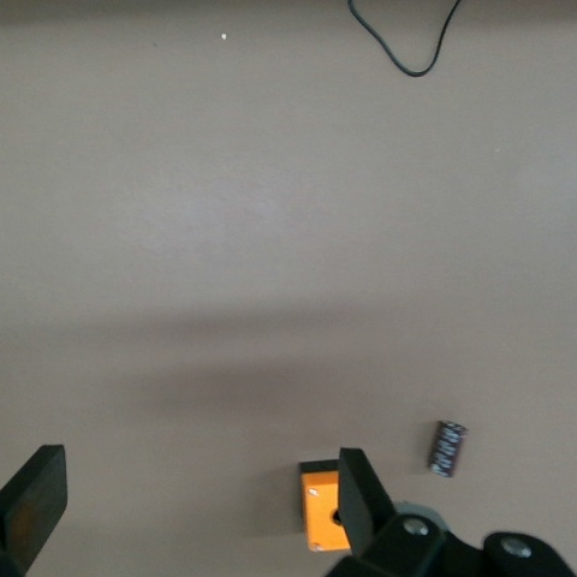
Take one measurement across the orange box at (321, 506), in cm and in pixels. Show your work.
True span ≈ 8.7 cm
Endpoints: (316, 471), (328, 551)
Span in the image = √((328 − 316)² + (551 − 471)²) = 81 px
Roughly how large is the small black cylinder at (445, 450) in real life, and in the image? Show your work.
True span ≈ 6.7 cm
Endpoints: (439, 475), (453, 422)
Span in the image = √((453 − 439)² + (475 − 422)²) = 55 px
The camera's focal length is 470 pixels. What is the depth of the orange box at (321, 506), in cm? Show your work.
Depth = focal length × true span ÷ span in the image = 470 × 8.7 ÷ 81 = 50.5 cm
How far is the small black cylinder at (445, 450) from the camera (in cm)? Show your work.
Depth = focal length × true span ÷ span in the image = 470 × 6.7 ÷ 55 = 57.3 cm
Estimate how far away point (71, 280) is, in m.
0.553
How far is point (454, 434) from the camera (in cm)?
55.9
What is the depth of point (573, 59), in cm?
55.0
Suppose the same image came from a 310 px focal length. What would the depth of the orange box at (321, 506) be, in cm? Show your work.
Depth = focal length × true span ÷ span in the image = 310 × 8.7 ÷ 81 = 33.3 cm
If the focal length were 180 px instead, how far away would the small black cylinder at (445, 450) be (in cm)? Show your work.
Depth = focal length × true span ÷ span in the image = 180 × 6.7 ÷ 55 = 21.9 cm
